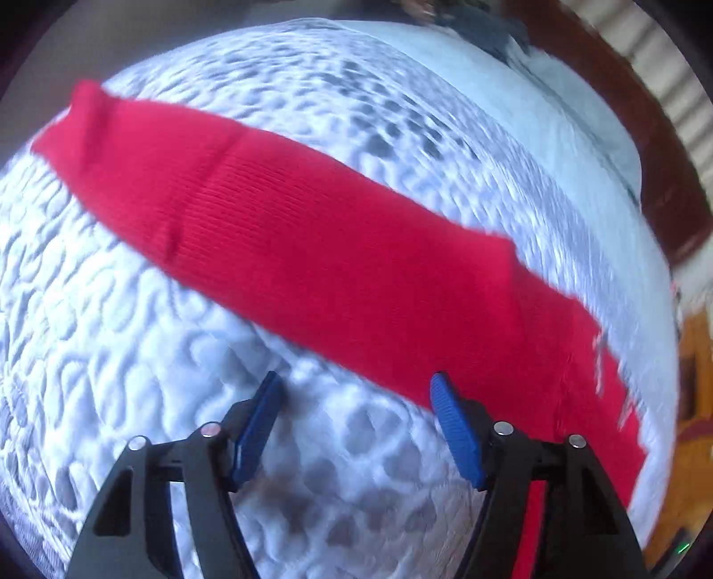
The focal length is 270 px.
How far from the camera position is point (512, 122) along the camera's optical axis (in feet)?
1.024

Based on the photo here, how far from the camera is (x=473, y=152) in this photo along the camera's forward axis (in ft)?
0.809

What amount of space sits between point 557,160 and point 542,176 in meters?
0.120

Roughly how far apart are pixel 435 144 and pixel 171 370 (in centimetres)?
28.2

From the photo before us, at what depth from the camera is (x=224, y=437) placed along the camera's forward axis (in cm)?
6.8

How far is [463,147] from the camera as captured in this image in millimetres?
243

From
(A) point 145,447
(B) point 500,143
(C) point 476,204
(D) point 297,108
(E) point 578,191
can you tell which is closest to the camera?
(A) point 145,447

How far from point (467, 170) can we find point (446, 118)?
3.22 inches

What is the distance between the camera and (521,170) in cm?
27.4

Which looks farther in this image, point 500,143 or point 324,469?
point 500,143

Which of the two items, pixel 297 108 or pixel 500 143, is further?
pixel 500 143

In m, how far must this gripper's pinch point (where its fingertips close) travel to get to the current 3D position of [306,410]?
0.037

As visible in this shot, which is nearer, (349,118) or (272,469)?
(272,469)

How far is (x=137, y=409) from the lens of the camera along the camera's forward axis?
105 mm

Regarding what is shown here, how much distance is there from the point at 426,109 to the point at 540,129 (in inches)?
12.31

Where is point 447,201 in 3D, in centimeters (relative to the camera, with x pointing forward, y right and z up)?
(21.3, 7.9, 8.7)

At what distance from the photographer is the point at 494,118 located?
0.292 meters

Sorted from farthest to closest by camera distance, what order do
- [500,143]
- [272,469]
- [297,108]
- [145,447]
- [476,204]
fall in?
[500,143] > [476,204] > [297,108] > [272,469] > [145,447]

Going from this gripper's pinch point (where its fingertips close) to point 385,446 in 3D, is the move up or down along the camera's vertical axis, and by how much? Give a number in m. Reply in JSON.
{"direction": "down", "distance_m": 0.053}

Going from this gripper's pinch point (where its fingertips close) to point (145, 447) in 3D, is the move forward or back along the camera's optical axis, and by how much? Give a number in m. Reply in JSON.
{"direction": "back", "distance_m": 0.074}

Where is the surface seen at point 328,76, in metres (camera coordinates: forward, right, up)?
(0.209, -0.028, 0.232)

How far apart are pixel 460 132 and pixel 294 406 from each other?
1.027 ft

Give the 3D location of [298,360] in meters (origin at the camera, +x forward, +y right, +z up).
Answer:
(0.146, -0.031, -0.031)

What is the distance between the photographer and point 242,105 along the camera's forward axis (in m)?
0.170

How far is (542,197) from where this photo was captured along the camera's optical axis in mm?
278

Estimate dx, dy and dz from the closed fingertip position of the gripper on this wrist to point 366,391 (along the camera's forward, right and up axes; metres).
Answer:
(0.023, 0.007, -0.017)

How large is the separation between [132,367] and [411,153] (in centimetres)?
26.2
